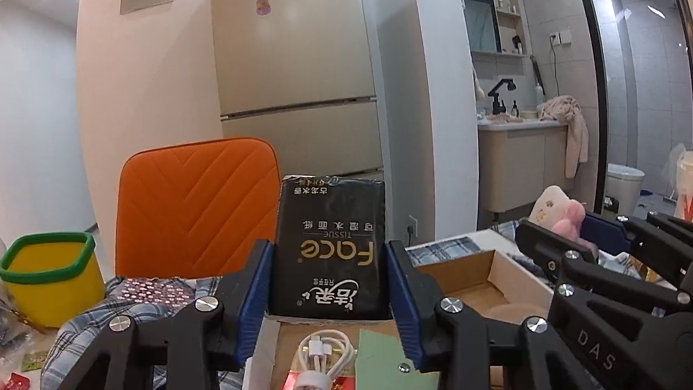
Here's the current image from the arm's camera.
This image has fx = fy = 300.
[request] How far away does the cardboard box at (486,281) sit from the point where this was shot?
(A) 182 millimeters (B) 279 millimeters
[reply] (B)
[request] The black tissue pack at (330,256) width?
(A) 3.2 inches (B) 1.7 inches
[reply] (B)
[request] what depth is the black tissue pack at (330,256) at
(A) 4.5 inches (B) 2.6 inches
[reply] (A)
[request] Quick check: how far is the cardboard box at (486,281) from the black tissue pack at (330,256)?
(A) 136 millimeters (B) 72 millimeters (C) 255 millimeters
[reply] (C)
